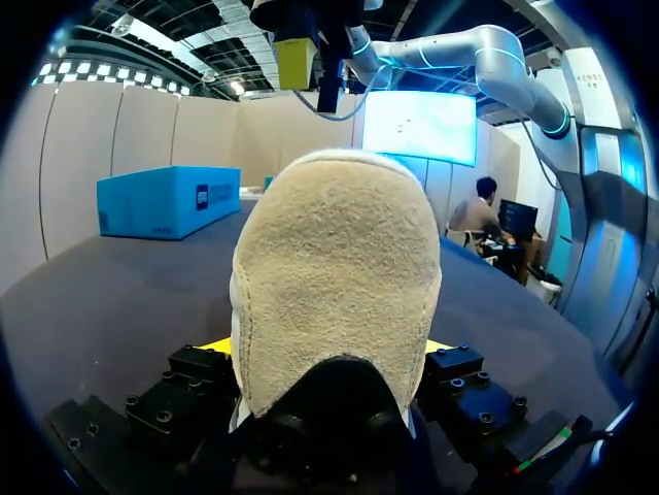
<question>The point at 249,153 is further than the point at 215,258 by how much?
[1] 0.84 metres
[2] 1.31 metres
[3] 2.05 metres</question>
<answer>3</answer>
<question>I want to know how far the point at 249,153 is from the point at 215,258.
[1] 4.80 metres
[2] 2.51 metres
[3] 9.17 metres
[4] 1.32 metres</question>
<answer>2</answer>
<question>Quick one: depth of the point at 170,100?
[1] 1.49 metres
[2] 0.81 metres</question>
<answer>1</answer>
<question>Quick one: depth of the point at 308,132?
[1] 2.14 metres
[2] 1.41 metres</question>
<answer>1</answer>
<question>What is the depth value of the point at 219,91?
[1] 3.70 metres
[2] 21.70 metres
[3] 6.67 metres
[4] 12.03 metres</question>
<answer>1</answer>
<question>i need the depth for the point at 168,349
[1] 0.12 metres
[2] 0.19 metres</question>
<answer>1</answer>
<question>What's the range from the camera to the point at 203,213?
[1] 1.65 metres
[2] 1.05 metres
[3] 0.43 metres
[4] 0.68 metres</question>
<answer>3</answer>
